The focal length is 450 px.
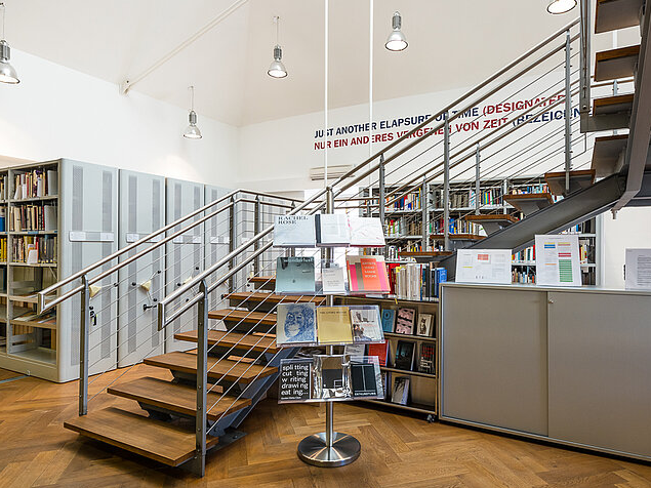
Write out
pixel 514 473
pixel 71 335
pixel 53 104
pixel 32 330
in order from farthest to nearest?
pixel 53 104 > pixel 32 330 > pixel 71 335 > pixel 514 473

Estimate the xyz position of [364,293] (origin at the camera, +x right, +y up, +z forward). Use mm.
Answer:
(250, -311, 2813)

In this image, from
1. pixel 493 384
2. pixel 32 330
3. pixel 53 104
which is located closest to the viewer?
pixel 493 384

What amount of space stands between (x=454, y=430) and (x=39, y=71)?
6.97m

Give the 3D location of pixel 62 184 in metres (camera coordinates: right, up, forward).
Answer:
(-2.64, 0.60, 4.73)

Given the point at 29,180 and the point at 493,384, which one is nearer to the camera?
the point at 493,384

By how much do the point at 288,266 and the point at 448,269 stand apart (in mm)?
1686

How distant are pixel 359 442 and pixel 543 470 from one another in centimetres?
118

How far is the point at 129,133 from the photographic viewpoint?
25.3 ft

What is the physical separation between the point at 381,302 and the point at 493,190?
127 inches

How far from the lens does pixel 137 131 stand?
7826 mm

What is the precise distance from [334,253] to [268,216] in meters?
4.33

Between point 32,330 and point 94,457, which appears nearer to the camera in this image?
point 94,457

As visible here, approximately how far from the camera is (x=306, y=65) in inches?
310

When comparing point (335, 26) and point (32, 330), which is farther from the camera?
point (335, 26)

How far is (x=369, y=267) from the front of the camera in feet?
9.36

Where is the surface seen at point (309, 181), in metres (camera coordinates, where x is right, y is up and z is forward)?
(-0.29, 1.17, 8.58)

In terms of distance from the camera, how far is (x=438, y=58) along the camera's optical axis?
6966 millimetres

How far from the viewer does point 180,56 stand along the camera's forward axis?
25.2 feet

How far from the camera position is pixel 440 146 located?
7.39 m

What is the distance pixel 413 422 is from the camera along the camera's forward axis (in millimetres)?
3485

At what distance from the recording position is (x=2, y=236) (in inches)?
217

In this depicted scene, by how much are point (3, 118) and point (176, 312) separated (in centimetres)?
508
